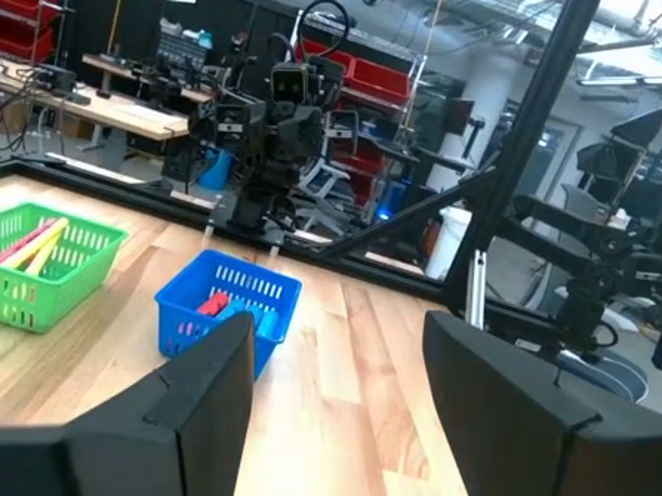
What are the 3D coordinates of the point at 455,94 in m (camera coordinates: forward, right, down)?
(4.630, 1.167, -1.458)

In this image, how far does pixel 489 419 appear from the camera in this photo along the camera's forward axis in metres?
0.08

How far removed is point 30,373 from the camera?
33.5 centimetres

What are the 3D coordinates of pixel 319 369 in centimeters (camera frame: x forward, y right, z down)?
(48.8, -1.3, 12.4)

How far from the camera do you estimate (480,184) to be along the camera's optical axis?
2.551 ft

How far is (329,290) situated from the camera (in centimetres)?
71.0

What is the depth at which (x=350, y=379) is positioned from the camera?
49.1cm

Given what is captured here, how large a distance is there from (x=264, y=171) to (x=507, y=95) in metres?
4.40

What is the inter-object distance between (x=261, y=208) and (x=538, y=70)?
46.4cm

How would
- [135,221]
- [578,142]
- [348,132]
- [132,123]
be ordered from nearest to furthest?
[348,132], [135,221], [132,123], [578,142]

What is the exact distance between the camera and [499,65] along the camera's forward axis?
4549 millimetres

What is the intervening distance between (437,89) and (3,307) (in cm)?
470.2

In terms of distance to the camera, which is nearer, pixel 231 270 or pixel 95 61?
pixel 231 270

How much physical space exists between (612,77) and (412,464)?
5.21 metres

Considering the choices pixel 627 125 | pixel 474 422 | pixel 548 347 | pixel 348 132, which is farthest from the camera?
pixel 627 125

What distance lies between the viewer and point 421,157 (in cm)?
397.3

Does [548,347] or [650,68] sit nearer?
[548,347]

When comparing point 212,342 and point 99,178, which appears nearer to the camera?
point 212,342

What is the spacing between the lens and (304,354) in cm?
50.6

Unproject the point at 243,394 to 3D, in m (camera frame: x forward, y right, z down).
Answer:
(0.090, -0.017, 0.028)

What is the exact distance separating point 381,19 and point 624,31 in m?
2.14

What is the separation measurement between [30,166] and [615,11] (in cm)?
498.7

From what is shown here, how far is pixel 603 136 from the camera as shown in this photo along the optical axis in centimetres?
458.6
